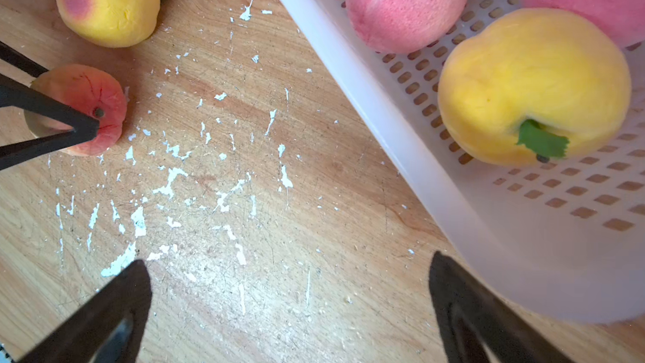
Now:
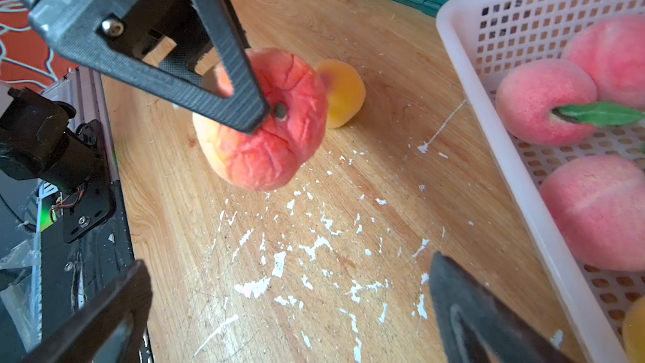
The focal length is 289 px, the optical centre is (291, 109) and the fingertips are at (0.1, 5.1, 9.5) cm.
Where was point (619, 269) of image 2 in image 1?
[424, 43]
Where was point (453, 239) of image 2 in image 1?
[297, 96]
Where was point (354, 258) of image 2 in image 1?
[211, 171]
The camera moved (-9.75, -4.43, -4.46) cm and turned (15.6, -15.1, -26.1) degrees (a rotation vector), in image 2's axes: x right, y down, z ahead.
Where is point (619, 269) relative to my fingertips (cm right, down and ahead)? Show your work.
Match in image 1: (424, 43)
Lens distortion: small
Without the rotation = (424, 43) rotated by (-15.6, 15.1, 26.1) degrees = (531, 213)
Parallax in x = 531 - 619 = -88 px
Pixels from centre = 531 - 291 = 240 px
Depth = (focal length * move right - pixels from centre * move ahead) / parallax = (289 * (-9.75) - 240 * (-4.46)) / (-88) = (-2817.75 - (-1070.4)) / (-88) = -1747.35 / (-88) = 19.9 cm
Right of the camera ≈ 22.7 cm
Down from the camera ≈ 10.3 cm
From the fingertips = (right, down, depth) - fingertips = (22.7, 10.3, 19.9) - (0.1, 5.1, 9.5) = (22.6, 5.2, 10.4) cm
Between the fingers? no
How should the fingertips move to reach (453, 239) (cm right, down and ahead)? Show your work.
Match in image 1: (297, 96)
Lens distortion: small
Without the rotation = (297, 96) rotated by (-15.6, 15.1, 26.1) degrees = (361, 197)
Parallax in x = 361 - 453 = -92 px
Pixels from centre = 361 - 291 = 70 px
Depth = (focal length * move right - pixels from centre * move ahead) / parallax = (289 * (-9.75) - 70 * (-4.46)) / (-92) = (-2817.75 - (-312.2)) / (-92) = -2505.55 / (-92) = 27.2 cm
Right of the camera ≈ 15.3 cm
Down from the camera ≈ 11.5 cm
From the fingertips = (right, down, depth) - fingertips = (15.3, 11.5, 27.2) - (0.1, 5.1, 9.5) = (15.2, 6.4, 17.7) cm
Between the fingers? no
